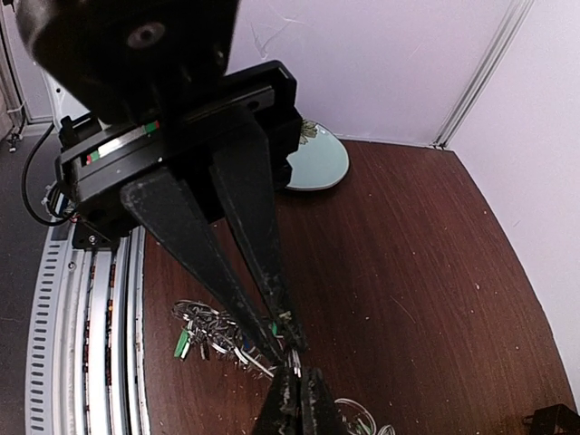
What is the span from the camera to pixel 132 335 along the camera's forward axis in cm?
30.8

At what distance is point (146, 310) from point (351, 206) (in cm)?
35.2

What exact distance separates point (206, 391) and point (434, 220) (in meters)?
0.474

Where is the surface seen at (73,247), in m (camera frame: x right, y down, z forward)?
(-0.299, 0.044, 0.342)

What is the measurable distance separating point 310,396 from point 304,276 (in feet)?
1.118

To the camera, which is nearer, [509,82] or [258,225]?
[258,225]

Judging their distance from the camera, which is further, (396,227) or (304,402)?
(396,227)

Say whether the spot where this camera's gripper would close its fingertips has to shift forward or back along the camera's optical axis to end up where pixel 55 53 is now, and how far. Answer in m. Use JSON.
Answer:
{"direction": "back", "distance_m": 0.059}

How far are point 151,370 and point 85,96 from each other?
1.094 feet

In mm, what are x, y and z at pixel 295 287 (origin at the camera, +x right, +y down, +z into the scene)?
(2, 95, 397)

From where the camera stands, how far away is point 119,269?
35.1 centimetres

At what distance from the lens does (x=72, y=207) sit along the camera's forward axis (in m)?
0.378

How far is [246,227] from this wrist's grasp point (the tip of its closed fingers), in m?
0.053

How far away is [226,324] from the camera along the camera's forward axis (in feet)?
1.128

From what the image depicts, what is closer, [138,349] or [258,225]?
[258,225]

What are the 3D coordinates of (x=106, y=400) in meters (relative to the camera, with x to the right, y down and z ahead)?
(-0.207, 0.204, 0.253)

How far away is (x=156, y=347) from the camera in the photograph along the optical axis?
1.008 ft

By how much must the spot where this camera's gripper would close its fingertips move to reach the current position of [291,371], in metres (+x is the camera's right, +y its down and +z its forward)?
(-0.003, -0.007, -0.005)

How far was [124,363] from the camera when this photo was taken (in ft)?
0.934

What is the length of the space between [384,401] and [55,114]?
52.0cm

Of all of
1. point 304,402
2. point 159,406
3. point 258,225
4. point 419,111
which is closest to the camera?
point 304,402

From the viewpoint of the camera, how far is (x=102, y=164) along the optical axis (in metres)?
0.090

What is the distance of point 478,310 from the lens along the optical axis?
1.430ft

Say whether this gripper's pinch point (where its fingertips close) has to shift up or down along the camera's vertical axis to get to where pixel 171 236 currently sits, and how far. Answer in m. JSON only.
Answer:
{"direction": "up", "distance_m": 0.048}

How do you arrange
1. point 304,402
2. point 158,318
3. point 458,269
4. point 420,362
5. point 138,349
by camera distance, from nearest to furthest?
point 304,402 → point 138,349 → point 158,318 → point 420,362 → point 458,269

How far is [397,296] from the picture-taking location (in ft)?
1.383

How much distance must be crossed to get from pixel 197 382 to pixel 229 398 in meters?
0.040
